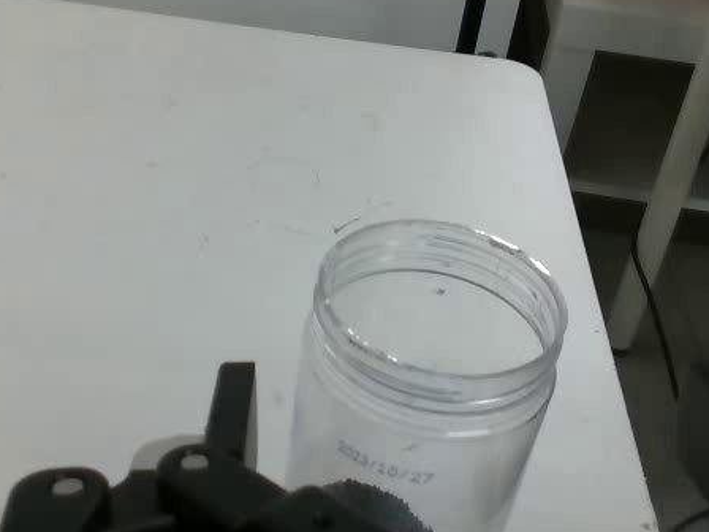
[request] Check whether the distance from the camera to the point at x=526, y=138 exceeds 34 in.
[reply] No
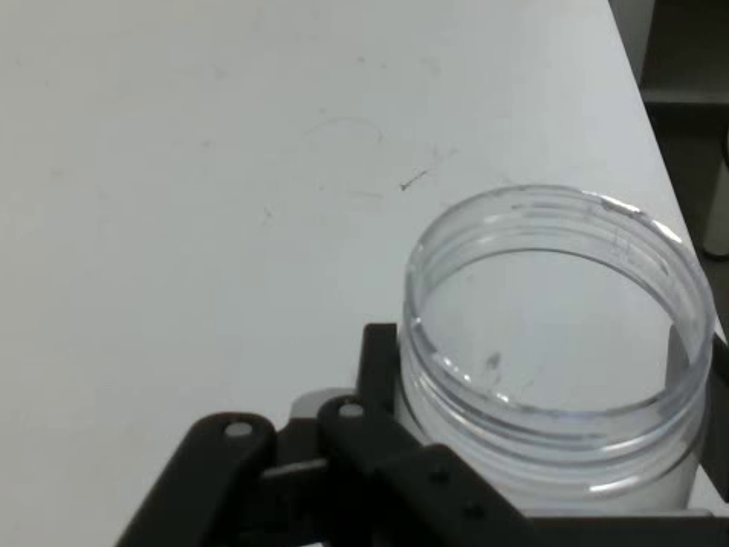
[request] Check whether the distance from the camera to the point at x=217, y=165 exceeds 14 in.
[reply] Yes
